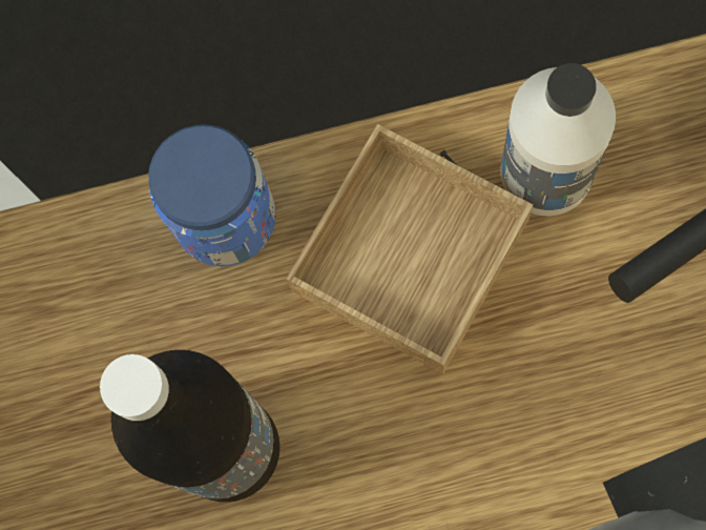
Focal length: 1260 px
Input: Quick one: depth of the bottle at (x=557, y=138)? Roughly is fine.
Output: 0.80 metres
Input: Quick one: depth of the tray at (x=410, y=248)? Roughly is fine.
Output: 0.92 metres
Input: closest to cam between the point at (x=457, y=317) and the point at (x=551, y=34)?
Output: The point at (x=457, y=317)
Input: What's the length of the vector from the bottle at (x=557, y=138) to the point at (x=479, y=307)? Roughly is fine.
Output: 0.16 metres
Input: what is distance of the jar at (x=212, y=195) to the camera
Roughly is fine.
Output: 0.83 metres
